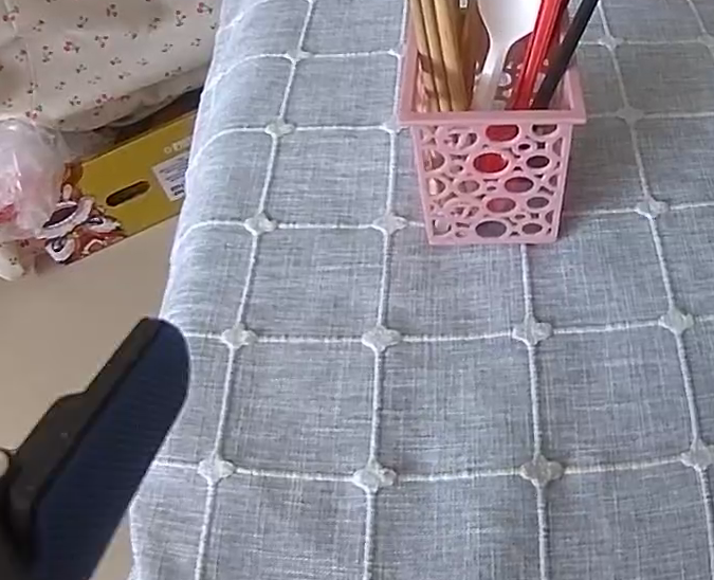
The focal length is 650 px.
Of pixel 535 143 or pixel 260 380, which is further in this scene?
pixel 260 380

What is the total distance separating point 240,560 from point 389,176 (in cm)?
22.0

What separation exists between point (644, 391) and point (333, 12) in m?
0.339

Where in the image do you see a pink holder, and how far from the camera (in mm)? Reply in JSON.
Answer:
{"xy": [493, 165], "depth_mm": 278}

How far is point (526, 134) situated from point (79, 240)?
0.641m

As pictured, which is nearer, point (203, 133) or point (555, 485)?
point (555, 485)

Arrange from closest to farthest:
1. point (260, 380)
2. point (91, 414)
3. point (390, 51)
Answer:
point (91, 414), point (260, 380), point (390, 51)

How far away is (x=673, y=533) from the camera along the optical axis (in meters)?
0.238

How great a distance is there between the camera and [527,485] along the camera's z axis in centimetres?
26.2

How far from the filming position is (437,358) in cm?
30.4

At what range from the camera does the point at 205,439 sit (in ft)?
0.980

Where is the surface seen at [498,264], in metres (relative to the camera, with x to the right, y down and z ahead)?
(0.071, -0.013, 0.325)

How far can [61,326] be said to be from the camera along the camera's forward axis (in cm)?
73.3

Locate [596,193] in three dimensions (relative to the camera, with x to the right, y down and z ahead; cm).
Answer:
(12.9, -5.0, 33.4)

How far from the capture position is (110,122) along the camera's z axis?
67.0 cm

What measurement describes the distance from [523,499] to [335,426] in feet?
0.291

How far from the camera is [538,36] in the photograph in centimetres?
26.3

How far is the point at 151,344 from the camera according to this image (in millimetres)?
103
